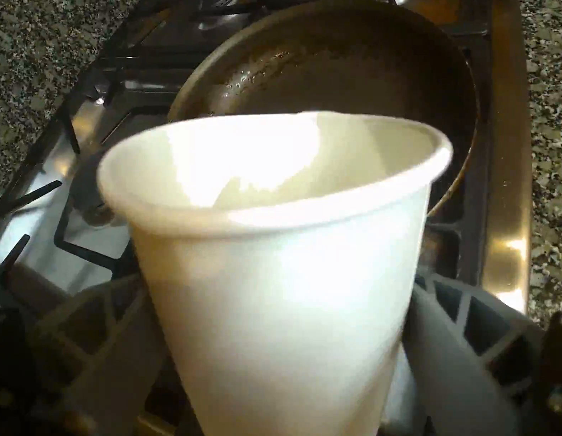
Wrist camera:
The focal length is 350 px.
Operator: Is the point at 194,310 farther from the camera than the point at 100,210? (Y/N)
Robot: N
Operator: Which of the point at 320,66 and the point at 310,301 is the camera farther from? Answer in a sentence.
Robot: In this photo, of the point at 320,66 and the point at 310,301, the more distant one is the point at 320,66.
Operator: i need the depth for the point at 214,256
Answer in a sentence.
Robot: Looking through the camera, the point at 214,256 is about 0.06 meters away.
Operator: what's the real distance the point at 72,276 to the point at 310,301
Reply in plain English.
Robot: Straight-line distance, the point at 72,276 to the point at 310,301: 0.29 meters.
Operator: whether the point at 72,276 is farther from the viewer than the point at 223,363
(Y/N)
Robot: Y
